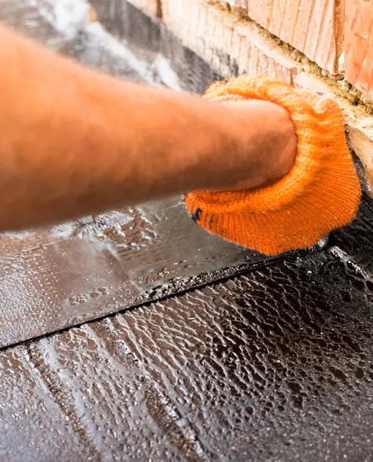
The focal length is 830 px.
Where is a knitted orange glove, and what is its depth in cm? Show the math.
Position in the image: (296, 192)
Edge pixels: (260, 250), (316, 96)
Size in the image = √((316 − 260)² + (250 − 96)²) = 164 px
Actual size ≈ 11.5 cm
Distance from the camera = focal length × actual size / size in the image = 830 × 11.5 / 164 = 58.2 cm
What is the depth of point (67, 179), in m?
0.431
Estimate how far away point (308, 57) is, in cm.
71.0
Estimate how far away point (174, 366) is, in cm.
57.2
